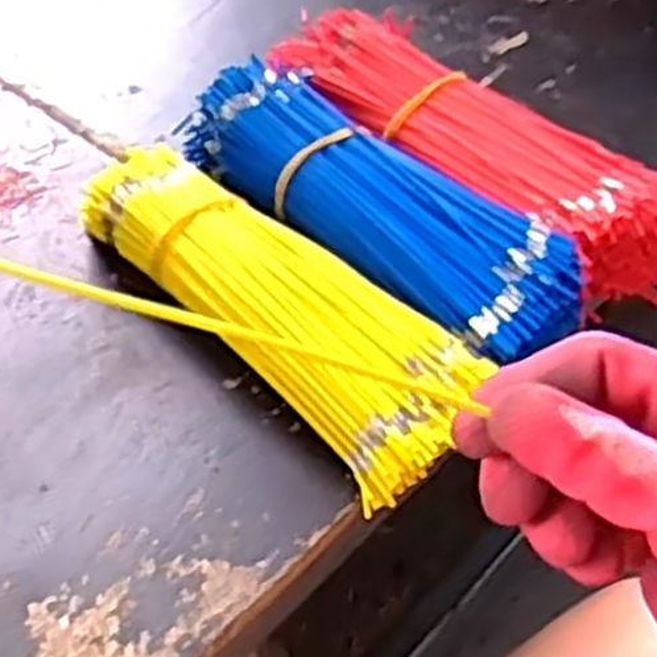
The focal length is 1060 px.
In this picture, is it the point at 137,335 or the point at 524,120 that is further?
the point at 524,120

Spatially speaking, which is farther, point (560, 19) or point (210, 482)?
point (560, 19)

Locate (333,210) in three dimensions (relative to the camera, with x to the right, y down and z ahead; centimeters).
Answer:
(0.2, -6.2, 56.8)

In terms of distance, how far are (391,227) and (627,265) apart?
138 millimetres

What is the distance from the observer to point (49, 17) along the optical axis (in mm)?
738

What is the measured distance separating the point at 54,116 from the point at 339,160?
19.3 cm

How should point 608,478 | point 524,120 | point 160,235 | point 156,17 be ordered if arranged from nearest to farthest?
point 608,478 → point 160,235 → point 524,120 → point 156,17

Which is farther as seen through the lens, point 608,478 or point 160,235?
point 160,235

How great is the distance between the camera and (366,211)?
56.2 centimetres

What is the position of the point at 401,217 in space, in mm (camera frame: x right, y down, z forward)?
(38, -57, 559)

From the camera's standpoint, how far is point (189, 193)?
0.555m

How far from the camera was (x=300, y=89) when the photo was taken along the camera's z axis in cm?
62.3

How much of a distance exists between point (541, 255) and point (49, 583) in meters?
0.288

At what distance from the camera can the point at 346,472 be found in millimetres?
487

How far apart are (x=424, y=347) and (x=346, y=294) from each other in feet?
0.157

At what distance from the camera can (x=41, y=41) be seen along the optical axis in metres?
0.714

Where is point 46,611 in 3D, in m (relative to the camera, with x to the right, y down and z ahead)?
(-0.117, 0.117, 0.426)

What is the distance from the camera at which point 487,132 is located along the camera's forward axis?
2.030ft

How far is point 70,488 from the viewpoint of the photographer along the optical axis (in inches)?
18.46

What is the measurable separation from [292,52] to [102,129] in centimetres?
12.5

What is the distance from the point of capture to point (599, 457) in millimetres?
270

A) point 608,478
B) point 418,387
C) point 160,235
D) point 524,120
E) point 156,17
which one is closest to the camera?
point 608,478

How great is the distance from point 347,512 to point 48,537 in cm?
13.3
